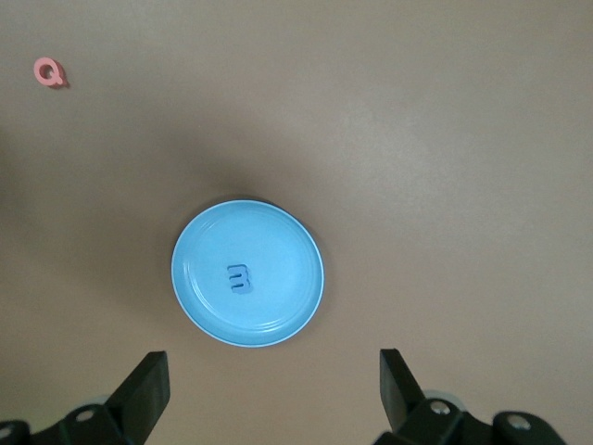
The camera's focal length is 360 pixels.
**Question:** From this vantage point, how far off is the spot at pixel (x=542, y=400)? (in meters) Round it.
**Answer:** From the viewpoint of this photo, the spot at pixel (x=542, y=400) is 0.48 meters away.

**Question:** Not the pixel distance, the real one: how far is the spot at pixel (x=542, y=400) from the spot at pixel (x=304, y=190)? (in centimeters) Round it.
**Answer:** Measured point to point, the spot at pixel (x=542, y=400) and the spot at pixel (x=304, y=190) are 43 centimeters apart.

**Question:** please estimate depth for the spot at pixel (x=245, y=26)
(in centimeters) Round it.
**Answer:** The distance from the camera to the spot at pixel (x=245, y=26) is 42 centimeters.

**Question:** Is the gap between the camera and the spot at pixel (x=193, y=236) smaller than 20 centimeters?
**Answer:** nope

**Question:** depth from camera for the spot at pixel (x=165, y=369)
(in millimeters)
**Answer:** From where the picture was taken, the spot at pixel (x=165, y=369) is about 145 millimeters away.

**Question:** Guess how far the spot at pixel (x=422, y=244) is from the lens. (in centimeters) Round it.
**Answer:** The camera is separated from the spot at pixel (x=422, y=244) by 45 centimeters.

